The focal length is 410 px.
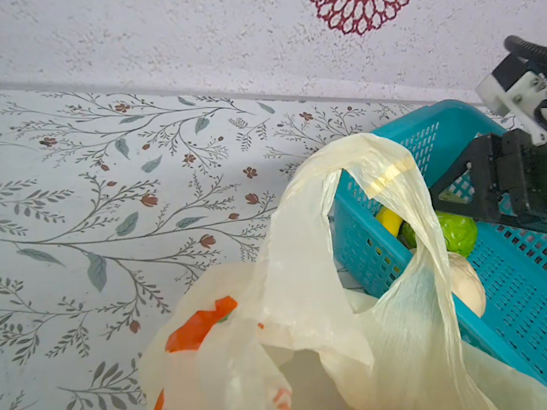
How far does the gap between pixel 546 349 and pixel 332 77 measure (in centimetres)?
46.0

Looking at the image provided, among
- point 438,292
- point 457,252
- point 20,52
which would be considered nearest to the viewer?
point 438,292

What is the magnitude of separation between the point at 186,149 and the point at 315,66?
0.255 m

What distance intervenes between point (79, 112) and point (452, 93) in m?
0.605

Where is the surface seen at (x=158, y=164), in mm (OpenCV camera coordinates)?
(-124, -41, 472)

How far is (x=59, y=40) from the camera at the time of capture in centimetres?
52.4

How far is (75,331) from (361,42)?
51.8cm

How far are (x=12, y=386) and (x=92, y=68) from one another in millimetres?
378

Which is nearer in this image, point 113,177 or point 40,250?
point 40,250

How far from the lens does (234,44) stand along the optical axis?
57.9cm

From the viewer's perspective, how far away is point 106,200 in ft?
1.406

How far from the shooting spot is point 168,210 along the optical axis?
0.434 meters

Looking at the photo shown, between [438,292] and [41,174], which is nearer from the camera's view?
[438,292]

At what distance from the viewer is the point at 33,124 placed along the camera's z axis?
479 mm

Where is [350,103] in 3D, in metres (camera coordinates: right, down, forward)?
(0.121, -0.147, 0.633)

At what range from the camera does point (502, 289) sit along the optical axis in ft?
1.435

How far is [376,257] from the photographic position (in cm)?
35.1

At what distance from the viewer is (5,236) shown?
38.4cm

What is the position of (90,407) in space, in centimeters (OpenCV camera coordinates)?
(-12.6, 13.4, 30.5)

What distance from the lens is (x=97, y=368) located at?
323 millimetres

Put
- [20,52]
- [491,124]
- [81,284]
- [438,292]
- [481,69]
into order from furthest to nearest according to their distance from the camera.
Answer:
[481,69] → [20,52] → [491,124] → [81,284] → [438,292]

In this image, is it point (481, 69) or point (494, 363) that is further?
point (481, 69)

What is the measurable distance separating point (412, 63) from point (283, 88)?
0.226 m
